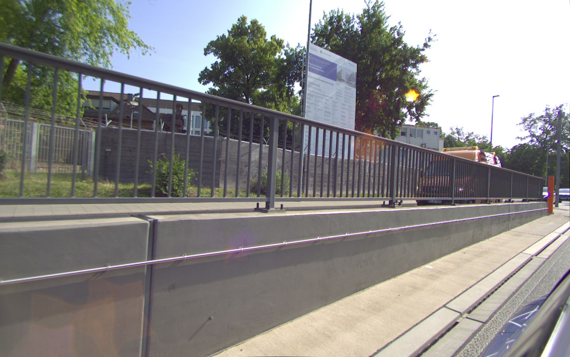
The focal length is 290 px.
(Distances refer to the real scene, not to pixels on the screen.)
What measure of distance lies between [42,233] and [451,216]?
6878mm

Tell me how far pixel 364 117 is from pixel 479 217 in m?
27.5

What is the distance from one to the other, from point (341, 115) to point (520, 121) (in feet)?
270

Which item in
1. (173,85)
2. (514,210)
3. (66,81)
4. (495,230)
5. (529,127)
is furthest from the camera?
(529,127)

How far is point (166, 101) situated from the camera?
2.28m

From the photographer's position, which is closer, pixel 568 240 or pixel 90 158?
pixel 568 240

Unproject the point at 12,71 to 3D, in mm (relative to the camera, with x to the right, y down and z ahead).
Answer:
(-1579, -583, 1734)

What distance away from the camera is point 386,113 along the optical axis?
2776 cm

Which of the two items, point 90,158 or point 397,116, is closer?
point 90,158

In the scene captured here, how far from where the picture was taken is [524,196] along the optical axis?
10.4 metres

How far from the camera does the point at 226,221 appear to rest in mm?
6622

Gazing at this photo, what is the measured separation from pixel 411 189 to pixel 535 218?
9.02 metres

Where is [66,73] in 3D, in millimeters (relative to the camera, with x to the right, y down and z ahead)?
(-1482, -674, 2035)

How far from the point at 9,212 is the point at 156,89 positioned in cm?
598

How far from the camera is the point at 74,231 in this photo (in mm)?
4661

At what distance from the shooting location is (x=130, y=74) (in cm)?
212

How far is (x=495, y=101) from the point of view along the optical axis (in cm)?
3000

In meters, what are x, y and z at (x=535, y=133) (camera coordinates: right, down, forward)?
(63.98, -10.10, 74.15)

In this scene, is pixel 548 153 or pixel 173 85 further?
pixel 548 153

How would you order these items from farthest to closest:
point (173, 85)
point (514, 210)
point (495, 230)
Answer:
point (514, 210), point (495, 230), point (173, 85)

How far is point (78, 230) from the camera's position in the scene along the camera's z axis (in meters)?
4.76

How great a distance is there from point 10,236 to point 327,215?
6.72 meters

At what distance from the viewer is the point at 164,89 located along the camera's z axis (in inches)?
89.7
